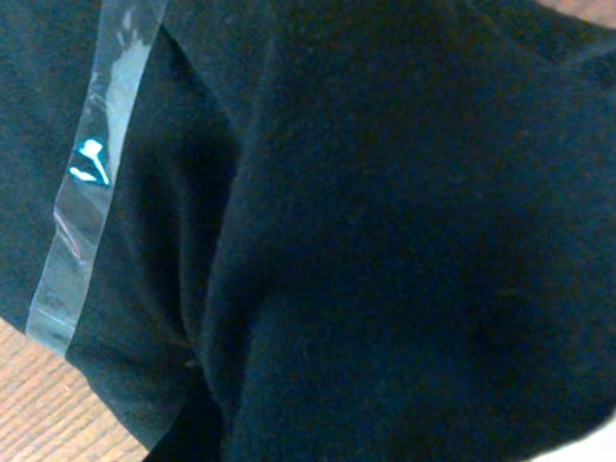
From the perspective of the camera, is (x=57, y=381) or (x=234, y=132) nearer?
(x=234, y=132)

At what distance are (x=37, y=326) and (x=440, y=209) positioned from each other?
0.445 feet

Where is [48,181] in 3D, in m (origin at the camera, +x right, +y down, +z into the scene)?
(-0.090, -0.017, 0.135)

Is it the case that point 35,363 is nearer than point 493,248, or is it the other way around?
point 493,248

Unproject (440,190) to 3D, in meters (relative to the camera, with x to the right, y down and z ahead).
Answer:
(0.028, -0.009, 0.093)

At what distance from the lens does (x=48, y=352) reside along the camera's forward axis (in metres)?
0.138

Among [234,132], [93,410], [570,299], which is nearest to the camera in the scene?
[570,299]

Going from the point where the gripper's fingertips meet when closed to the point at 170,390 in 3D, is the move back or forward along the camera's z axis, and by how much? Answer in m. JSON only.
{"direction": "forward", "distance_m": 0.029}

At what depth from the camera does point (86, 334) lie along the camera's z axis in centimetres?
13.0

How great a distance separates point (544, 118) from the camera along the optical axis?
9.1 cm

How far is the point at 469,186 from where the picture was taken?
9.2 centimetres

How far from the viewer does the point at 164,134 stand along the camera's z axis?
120 millimetres

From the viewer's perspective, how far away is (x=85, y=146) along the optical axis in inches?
5.07

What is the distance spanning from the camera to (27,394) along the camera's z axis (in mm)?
141

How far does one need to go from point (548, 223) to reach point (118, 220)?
11.5 cm

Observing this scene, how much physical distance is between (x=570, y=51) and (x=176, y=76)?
0.318ft

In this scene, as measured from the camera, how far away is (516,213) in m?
0.091

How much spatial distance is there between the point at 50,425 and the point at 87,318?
46mm

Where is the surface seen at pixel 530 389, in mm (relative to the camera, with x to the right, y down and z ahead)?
(46, 33, 91)

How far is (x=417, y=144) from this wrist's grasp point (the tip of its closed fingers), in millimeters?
63

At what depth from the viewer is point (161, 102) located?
12.0 cm

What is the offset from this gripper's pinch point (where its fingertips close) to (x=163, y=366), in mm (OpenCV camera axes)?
(-34, 8, 30)

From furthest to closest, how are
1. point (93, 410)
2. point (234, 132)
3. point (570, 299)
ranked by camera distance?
point (93, 410), point (234, 132), point (570, 299)

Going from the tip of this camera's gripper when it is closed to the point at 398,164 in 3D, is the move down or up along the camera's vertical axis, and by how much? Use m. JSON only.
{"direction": "up", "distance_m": 0.049}

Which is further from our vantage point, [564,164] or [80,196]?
[80,196]

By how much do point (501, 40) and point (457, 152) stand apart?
2.6 centimetres
